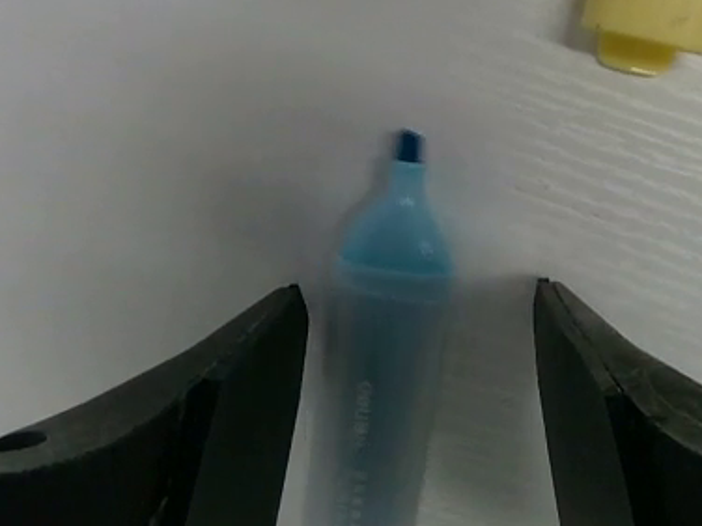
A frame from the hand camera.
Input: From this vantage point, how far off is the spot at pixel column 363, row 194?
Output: Roughly 14.8 cm from the viewpoint.
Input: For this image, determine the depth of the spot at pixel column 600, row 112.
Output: 13.7 cm or so.
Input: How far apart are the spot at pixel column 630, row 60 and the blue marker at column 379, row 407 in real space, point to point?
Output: About 8.5 cm apart.
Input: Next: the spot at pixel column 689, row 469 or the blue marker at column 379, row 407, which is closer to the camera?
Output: The spot at pixel column 689, row 469 is closest.
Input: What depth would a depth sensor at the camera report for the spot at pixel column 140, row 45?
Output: 14.8 cm, roughly.
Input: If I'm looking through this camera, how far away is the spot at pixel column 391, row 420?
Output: Looks like 15.5 cm.
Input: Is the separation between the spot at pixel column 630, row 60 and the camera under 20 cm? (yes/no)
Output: Yes.
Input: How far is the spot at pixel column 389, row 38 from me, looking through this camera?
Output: Its depth is about 14.0 cm.
